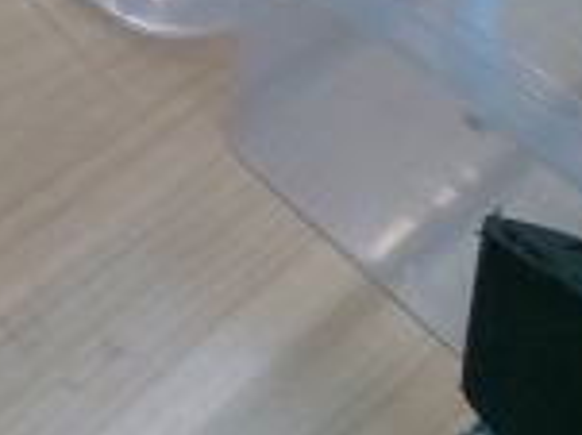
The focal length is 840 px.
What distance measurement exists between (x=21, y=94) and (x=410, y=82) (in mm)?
143

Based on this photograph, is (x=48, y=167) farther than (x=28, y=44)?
No

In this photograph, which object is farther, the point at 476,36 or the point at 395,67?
the point at 395,67

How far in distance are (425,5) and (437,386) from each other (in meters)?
0.11

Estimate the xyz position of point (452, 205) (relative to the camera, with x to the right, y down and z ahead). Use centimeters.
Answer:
(3.9, -0.3, 22.7)

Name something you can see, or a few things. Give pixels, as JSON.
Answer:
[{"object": "box", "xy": [522, 32]}]

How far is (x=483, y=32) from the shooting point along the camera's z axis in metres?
0.19

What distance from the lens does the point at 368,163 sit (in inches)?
9.47

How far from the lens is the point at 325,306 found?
261 millimetres

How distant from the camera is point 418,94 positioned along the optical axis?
0.21m

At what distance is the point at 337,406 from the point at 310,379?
10mm

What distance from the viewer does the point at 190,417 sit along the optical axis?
0.766 feet

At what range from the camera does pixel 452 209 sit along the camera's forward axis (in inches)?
8.96

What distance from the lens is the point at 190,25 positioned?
295 millimetres

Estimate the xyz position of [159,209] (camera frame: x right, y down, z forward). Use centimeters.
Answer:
(-4.3, -0.2, 27.0)

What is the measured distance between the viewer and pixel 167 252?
0.857ft

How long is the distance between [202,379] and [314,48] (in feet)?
0.32

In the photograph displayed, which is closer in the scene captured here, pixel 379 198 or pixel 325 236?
pixel 379 198
